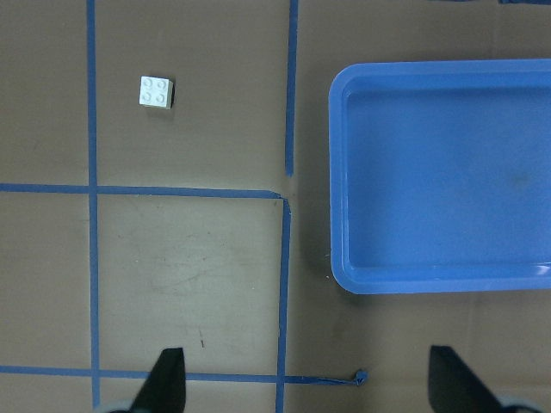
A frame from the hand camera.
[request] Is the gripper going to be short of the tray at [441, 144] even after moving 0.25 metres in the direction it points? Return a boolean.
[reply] true
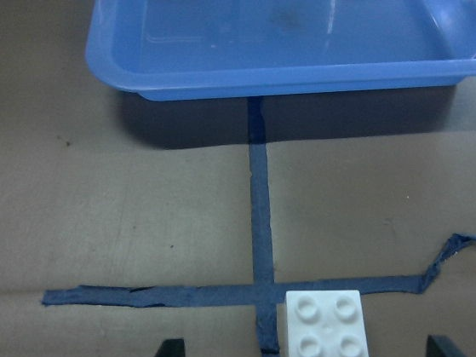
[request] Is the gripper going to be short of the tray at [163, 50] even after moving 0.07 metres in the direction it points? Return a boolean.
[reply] true
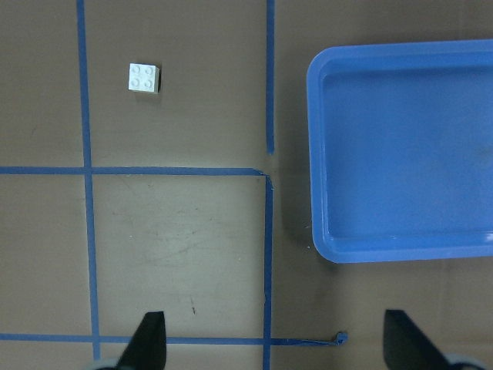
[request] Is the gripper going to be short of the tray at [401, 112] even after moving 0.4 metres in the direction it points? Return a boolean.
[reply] false
